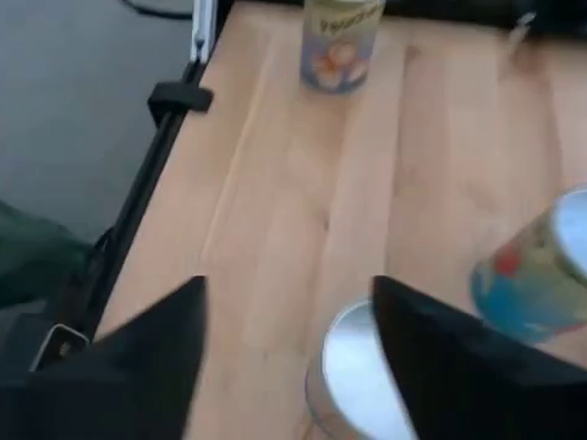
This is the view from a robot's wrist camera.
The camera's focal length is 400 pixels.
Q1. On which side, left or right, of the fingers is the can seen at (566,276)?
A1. Relative to my fingers, the can seen at (566,276) is on my right.

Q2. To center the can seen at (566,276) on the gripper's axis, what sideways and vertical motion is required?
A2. The alignment correction needed for the can seen at (566,276) in the gripper's frame is 147 mm right and 41 mm down.

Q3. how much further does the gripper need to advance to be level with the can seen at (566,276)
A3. The forward offset of the can seen at (566,276) from the gripper's fingertips along the gripper's pointing direction is 85 mm.

